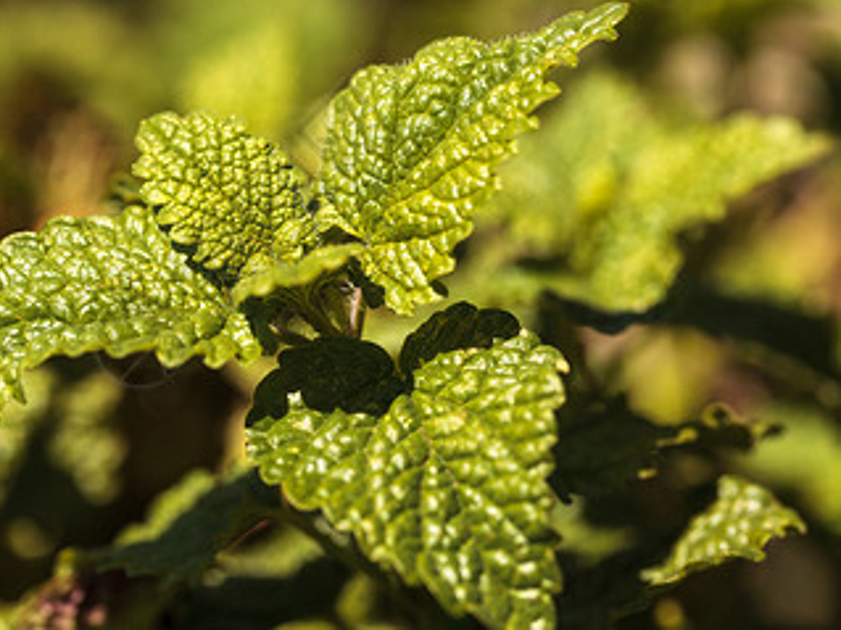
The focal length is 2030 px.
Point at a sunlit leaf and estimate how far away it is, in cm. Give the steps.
Position in the image: (436, 146)
Edges: (357, 235), (602, 6)
Size in the image = √((602 - 357)² + (235 - 6)²) = 335 px
True size ≈ 4.1 cm
Distance = focal length · true size / size in the image = 2030 · 4.1 / 335 = 24.8 cm
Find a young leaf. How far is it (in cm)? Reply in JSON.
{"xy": [77, 309], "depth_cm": 23.8}
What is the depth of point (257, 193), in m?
0.249
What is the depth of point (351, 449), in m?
0.234
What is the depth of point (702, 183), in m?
0.306
